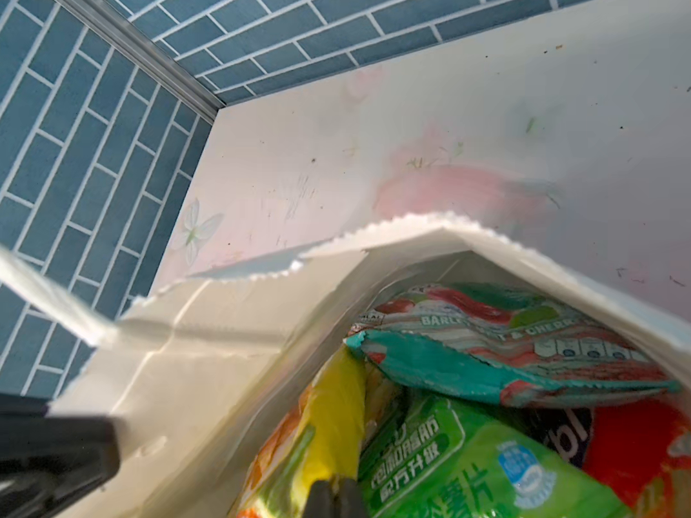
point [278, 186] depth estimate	22.3 in
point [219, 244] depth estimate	23.4 in
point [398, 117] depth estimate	19.1 in
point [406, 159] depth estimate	17.9 in
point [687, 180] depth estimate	12.0 in
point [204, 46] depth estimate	25.7 in
